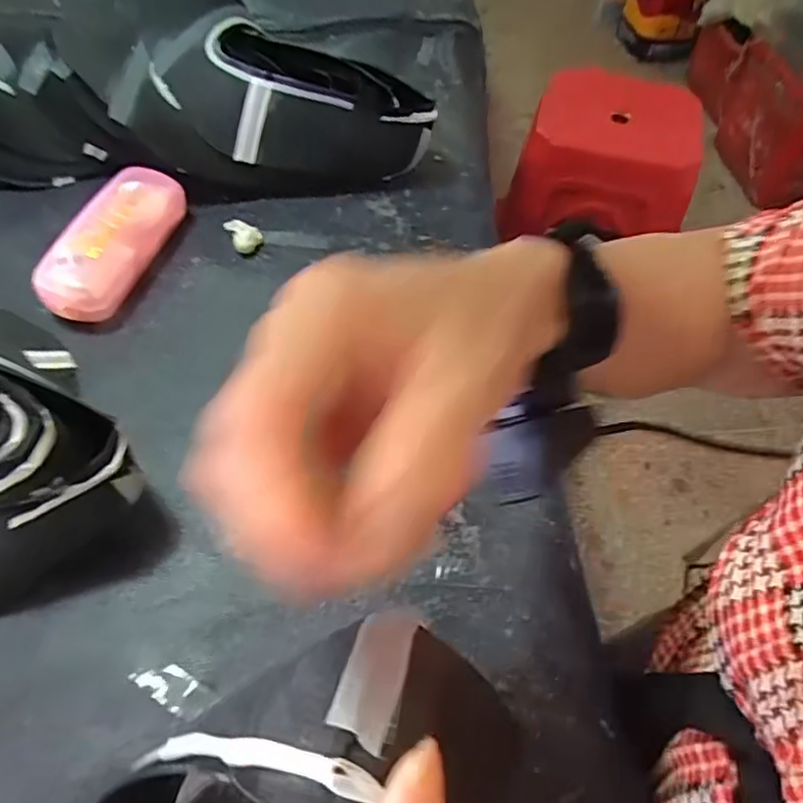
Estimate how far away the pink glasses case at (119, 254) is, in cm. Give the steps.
Opposite edges: (160, 172), (55, 315)
Actual size ≈ 13.0 cm
Apparent size = √((160 - 55)² + (315 - 172)²) = 177 px
Focal length ≈ 590 px
Depth = focal length × actual size / apparent size = 590 × 13.0 / 177 = 43.3 cm
